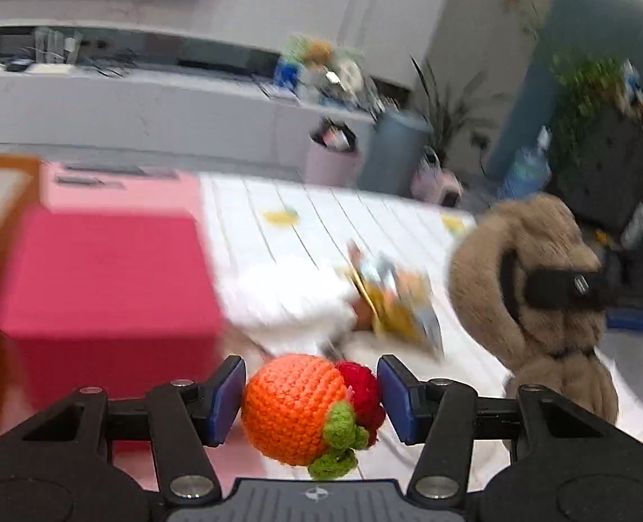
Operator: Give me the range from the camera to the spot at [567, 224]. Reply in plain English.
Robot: Around 18.2 centimetres.
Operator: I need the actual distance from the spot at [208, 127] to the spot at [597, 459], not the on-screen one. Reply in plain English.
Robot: They're about 174.0 centimetres apart.
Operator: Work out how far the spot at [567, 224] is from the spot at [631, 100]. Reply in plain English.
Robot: About 329.1 centimetres.
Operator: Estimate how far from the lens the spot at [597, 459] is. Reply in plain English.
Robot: Its depth is about 5.7 centimetres.
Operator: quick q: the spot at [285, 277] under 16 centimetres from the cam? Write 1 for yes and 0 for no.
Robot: 0
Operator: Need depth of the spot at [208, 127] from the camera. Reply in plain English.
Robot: Estimated at 161.4 centimetres.
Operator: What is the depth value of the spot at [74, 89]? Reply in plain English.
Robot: 132.4 centimetres or so.
